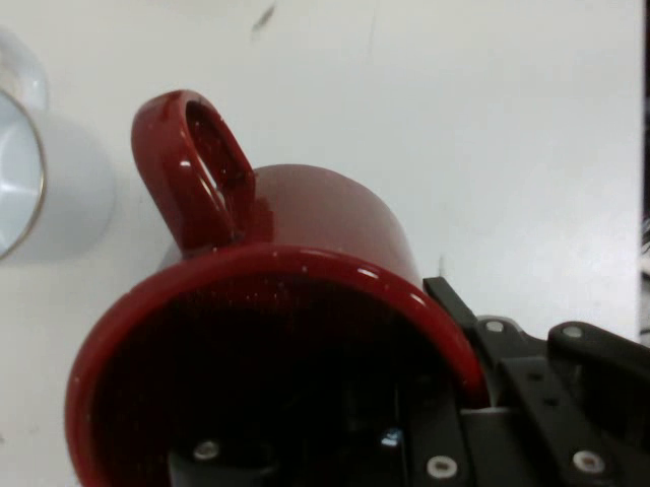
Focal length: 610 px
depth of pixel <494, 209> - 383mm.
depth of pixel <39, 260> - 403mm.
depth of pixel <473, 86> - 385mm.
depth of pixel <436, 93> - 387mm.
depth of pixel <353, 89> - 392mm.
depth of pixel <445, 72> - 387mm.
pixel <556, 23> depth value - 382mm.
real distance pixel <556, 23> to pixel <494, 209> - 120mm.
